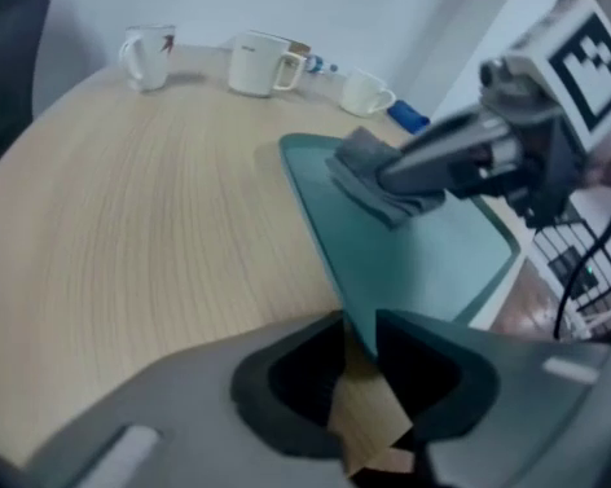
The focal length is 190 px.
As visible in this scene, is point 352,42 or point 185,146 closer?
point 185,146

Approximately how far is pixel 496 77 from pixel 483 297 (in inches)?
7.64

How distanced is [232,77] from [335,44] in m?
0.717

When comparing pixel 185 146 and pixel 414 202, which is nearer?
pixel 414 202

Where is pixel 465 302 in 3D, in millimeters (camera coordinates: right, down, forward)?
(141, 59, 139)

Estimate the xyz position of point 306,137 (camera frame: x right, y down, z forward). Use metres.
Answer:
(-0.003, -0.124, 0.210)

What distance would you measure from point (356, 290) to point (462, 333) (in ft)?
0.242

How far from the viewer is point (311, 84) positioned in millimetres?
419

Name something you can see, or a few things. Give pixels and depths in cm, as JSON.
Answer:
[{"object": "tray", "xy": [434, 256], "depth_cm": 16.4}, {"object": "cloth", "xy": [376, 183], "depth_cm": 14.2}]

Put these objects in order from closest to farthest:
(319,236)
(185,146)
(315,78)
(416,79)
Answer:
(319,236) → (185,146) → (315,78) → (416,79)

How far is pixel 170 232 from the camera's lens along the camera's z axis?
0.122 meters

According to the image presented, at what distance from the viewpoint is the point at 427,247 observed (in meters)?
0.168

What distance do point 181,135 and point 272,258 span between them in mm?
170

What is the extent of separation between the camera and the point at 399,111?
0.427 m

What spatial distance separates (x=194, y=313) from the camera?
0.102 m

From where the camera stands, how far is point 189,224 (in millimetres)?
129

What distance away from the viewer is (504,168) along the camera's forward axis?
8.0cm

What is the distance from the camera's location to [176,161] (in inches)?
6.15
